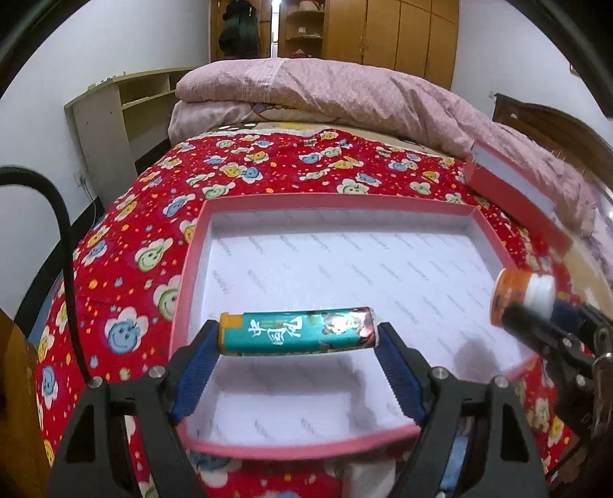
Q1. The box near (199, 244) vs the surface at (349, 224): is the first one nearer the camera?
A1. Yep.

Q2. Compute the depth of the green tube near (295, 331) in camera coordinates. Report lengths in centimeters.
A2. It's 11 centimeters away.

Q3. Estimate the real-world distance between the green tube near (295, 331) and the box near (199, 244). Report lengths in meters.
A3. Roughly 0.10 meters.

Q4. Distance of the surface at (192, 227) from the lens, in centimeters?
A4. I'd estimate 20 centimeters.

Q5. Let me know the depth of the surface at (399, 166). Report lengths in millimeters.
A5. 347 millimeters or so.

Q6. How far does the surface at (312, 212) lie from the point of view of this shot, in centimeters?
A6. About 20 centimeters from the camera.

